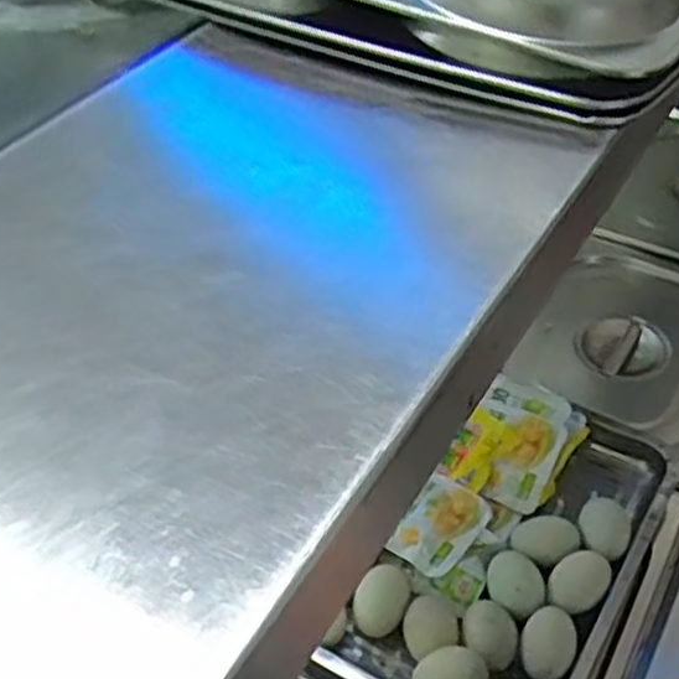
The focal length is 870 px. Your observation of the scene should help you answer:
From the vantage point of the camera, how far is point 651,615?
72.3 cm

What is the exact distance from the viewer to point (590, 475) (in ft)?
2.65

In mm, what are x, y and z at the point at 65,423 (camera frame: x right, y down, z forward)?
(-173, 55, 579)

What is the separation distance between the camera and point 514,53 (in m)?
0.33

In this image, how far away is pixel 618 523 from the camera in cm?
72.6

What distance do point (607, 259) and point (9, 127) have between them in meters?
0.88

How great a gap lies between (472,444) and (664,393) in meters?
0.29

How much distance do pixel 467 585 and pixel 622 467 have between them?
0.674 ft

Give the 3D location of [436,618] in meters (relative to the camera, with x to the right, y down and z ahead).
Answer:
(0.081, 0.232, 0.705)

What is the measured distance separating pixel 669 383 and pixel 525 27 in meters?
0.69

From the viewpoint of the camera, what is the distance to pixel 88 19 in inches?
16.19

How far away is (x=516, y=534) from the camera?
741 millimetres

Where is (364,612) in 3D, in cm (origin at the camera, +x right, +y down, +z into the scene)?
(2.1, 22.2, 69.6)

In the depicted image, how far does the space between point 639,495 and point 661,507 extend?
45mm

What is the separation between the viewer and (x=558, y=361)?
0.91 meters

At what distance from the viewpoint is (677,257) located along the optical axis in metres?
1.04

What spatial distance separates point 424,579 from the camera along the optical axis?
71.3 centimetres
